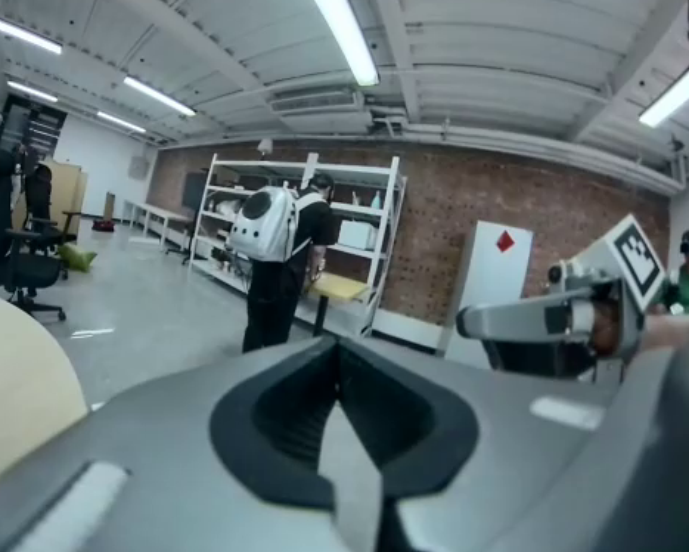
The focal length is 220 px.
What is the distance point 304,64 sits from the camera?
1613mm

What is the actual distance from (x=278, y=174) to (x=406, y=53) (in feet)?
6.957

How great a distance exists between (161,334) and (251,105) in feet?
10.555

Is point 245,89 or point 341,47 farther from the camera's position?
point 245,89

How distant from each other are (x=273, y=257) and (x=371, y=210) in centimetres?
118.5

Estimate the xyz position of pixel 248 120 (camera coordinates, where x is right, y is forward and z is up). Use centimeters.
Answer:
(-166.4, 302.6, 264.2)

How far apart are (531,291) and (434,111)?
2.268 m

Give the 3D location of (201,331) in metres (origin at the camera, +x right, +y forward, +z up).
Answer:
(-1.207, 1.719, -0.518)

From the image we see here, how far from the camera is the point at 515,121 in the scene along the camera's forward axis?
69.26 inches

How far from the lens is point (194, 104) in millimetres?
2513

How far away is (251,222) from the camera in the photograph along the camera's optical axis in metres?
1.038

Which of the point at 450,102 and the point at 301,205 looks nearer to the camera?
the point at 301,205

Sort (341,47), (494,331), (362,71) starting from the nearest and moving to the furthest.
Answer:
(494,331) < (341,47) < (362,71)

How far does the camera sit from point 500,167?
201.9 centimetres

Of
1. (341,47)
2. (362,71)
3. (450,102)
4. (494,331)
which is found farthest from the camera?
(450,102)

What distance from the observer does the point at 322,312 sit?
1.817m

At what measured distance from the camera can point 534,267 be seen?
200.4 cm

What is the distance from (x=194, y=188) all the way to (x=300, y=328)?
317.5 cm

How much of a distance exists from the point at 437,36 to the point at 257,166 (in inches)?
93.71

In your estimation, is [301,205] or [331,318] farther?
[331,318]

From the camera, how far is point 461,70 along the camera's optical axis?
1.304m

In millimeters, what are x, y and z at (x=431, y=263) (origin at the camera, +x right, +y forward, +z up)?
(965, 2405, 119)

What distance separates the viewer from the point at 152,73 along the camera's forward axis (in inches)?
62.74
